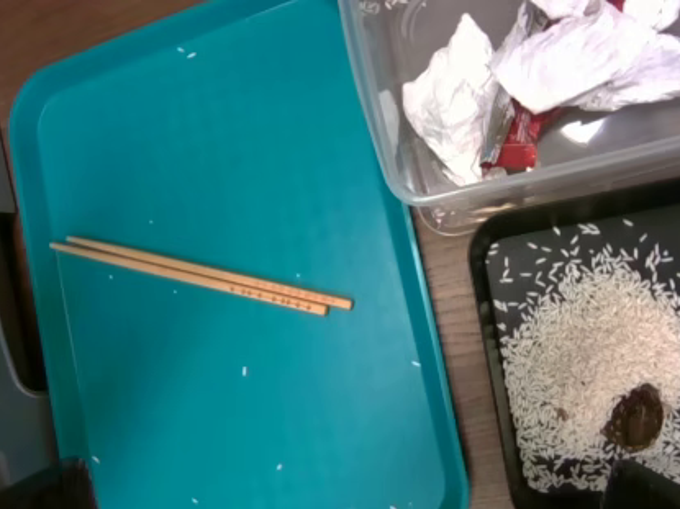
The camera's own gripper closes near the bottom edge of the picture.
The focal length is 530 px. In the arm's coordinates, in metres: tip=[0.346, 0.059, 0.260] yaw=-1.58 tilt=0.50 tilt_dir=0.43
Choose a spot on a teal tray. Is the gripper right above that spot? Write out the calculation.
Teal tray: at (254, 418)
Where the gripper would land: (438, 356)
Error right in the image ≈ -0.134 m
Error up in the image ≈ -0.050 m
Image right, in the arm's axes = (cos(yaw), sin(yaw)) = (cos(-1.58), sin(-1.58)) = (-0.009, -1.000)
Image up, in the arm's axes = (-sin(yaw), cos(yaw)) = (1.000, -0.009)
Move = error right × image right + error up × image up = -0.134 × (-0.009, -1.000) + (-0.050) × (1.000, -0.009) = (-0.049, 0.134) m
New position = tip + move = (0.346, 0.059) + (-0.049, 0.134) = (0.297, 0.193) m
Distance to move = √((-0.049)² + 0.134²) = 0.143 m
Lined up (within 0.02 m)? 0.143 ≥ 0.02, so no
